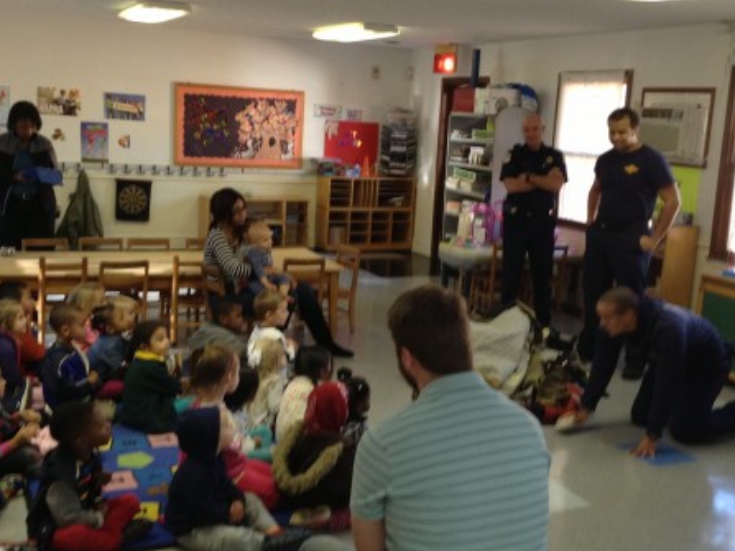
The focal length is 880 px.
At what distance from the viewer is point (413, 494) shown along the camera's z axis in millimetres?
1778

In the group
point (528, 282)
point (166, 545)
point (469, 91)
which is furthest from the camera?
point (469, 91)

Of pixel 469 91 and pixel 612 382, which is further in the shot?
pixel 469 91

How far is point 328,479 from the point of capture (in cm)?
365

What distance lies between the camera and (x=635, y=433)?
4934 mm

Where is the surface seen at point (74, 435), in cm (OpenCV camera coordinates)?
(-106, 58, 322)

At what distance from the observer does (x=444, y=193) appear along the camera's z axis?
34.5 feet

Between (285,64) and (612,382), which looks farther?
(285,64)

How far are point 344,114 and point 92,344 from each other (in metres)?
6.81

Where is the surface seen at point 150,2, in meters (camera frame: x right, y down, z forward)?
(-1.71, -2.15, 6.99)

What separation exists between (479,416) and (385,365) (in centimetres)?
416

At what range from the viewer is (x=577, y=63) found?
8048 millimetres

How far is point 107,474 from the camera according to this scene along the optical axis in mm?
3651

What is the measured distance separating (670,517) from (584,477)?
49 centimetres

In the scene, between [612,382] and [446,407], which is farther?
[612,382]

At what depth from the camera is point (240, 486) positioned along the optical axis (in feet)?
12.1

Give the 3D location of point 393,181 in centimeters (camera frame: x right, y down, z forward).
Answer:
(33, -119, 1117)

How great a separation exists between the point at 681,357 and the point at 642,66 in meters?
3.70

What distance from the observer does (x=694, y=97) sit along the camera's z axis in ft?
22.1

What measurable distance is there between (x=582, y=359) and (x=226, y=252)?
2630mm

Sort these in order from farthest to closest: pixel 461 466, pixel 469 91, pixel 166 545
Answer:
pixel 469 91 → pixel 166 545 → pixel 461 466

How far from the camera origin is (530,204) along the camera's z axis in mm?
7018

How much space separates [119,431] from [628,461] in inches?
103
